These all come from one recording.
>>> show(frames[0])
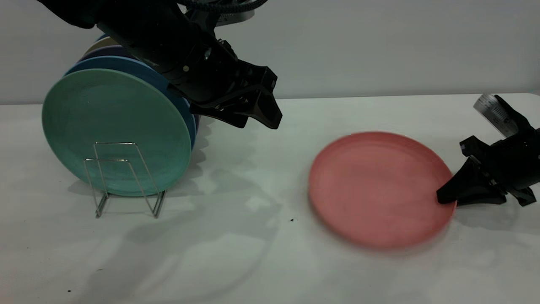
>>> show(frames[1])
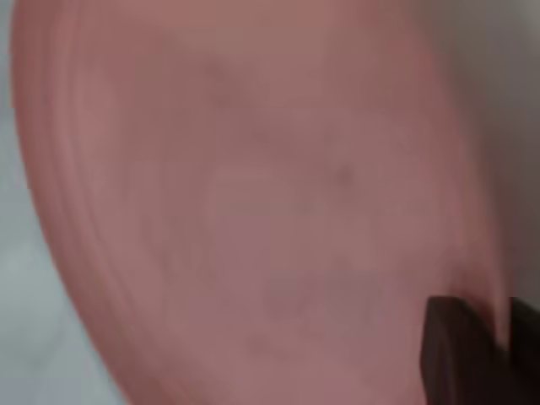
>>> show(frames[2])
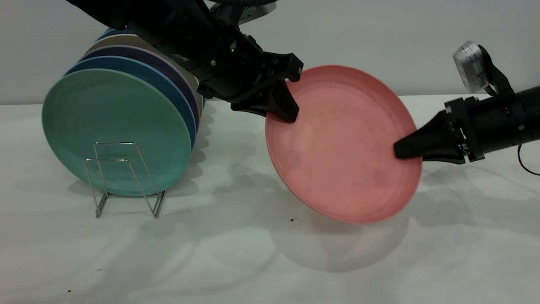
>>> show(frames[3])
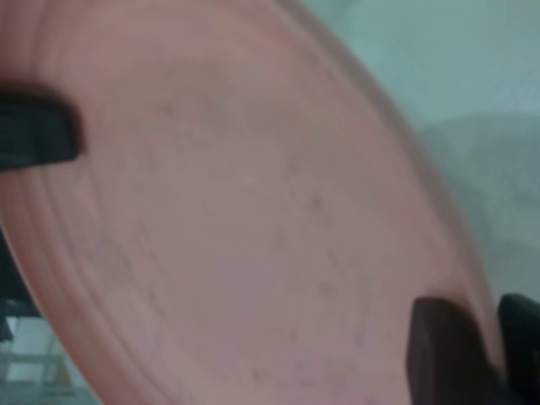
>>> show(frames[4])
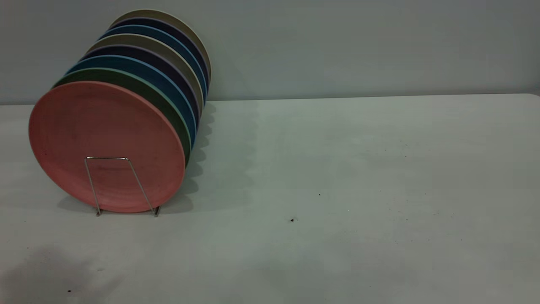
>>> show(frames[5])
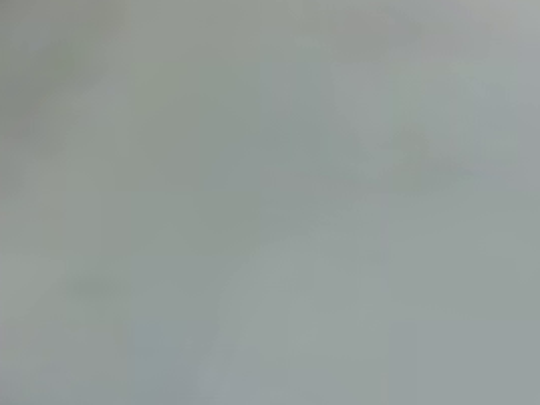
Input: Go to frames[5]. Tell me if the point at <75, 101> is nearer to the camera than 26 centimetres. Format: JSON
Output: {"estimate": false}
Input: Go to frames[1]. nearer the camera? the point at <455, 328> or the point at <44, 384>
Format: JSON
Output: {"estimate": "point at <455, 328>"}
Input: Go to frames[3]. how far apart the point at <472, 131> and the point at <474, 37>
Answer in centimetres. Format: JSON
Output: {"estimate_cm": 4.8}
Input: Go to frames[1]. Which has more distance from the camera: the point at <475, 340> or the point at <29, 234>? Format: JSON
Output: {"estimate": "point at <29, 234>"}
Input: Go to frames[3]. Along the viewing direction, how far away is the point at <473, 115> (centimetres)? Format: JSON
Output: {"estimate_cm": 24.1}
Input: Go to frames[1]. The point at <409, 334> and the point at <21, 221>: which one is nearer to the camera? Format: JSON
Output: {"estimate": "point at <409, 334>"}
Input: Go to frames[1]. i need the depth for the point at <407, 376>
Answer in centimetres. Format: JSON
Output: {"estimate_cm": 14.3}
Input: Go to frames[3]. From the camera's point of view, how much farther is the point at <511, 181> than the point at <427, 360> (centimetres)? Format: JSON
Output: {"estimate_cm": 12.0}
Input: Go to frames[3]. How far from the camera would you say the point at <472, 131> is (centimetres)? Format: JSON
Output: {"estimate_cm": 23.9}
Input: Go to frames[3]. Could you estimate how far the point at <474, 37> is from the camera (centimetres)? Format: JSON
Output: {"estimate_cm": 25.0}
